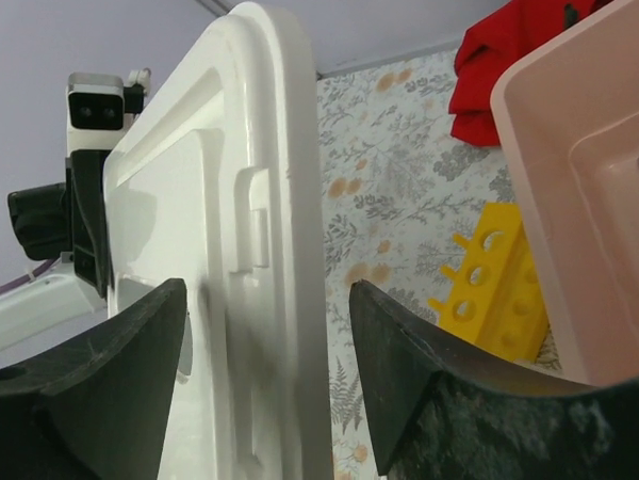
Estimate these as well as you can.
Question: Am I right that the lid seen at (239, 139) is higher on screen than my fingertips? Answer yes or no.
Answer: Yes.

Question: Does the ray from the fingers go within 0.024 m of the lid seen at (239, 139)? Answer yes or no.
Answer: No.

